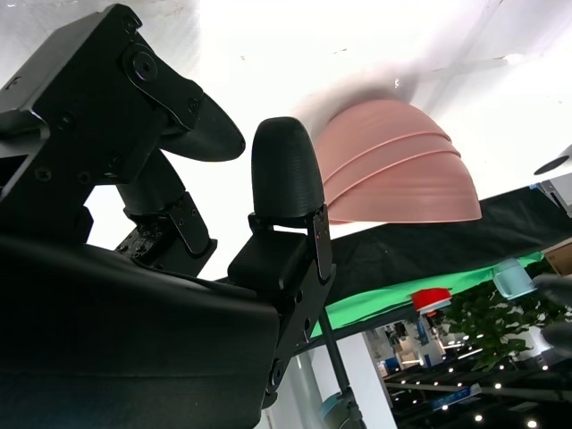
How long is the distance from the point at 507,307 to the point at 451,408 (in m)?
1.700

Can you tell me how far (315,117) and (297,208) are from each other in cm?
19.7

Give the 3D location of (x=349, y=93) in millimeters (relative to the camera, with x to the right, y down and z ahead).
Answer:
(49, -99, 282)

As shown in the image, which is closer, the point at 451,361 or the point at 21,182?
the point at 21,182

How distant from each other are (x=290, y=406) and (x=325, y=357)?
29.5 centimetres

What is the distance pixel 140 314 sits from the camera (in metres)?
0.062

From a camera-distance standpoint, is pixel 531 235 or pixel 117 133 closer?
pixel 117 133

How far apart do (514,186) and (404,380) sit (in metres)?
4.743

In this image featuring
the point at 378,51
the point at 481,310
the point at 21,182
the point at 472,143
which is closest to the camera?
the point at 21,182

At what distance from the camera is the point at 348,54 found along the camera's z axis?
0.799 ft

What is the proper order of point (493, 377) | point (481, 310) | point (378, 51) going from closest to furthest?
point (378, 51), point (481, 310), point (493, 377)

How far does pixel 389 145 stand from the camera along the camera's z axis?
0.879 ft

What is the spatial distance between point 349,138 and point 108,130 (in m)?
0.229

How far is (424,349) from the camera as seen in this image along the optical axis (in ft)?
15.497

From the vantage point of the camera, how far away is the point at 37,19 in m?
0.162

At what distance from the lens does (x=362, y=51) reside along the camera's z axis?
0.245 meters

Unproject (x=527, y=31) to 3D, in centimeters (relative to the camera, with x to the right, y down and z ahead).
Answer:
(19.3, -14.9, 28.1)

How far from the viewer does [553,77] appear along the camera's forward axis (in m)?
0.360

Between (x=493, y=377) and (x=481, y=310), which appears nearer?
(x=481, y=310)

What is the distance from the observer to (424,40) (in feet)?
0.834

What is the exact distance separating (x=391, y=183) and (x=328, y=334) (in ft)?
2.117

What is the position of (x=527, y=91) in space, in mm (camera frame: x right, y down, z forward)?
(255, -133, 371)

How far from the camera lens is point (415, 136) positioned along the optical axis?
0.270 m
